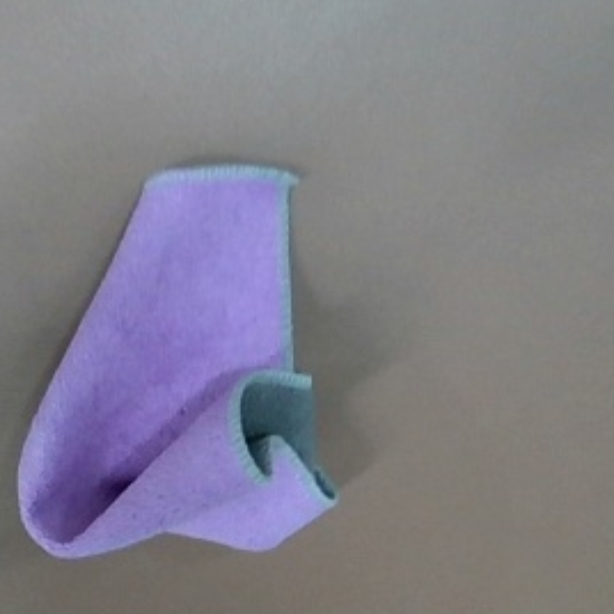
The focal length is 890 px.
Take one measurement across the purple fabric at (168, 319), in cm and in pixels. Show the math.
Real size ≈ 14.3 cm
Edge pixels: (163, 171), (177, 533)
Apparent size = √((177 - 163)² + (533 - 171)²) = 362 px
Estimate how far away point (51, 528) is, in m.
0.359
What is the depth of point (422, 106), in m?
0.358
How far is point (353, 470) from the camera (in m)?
0.402
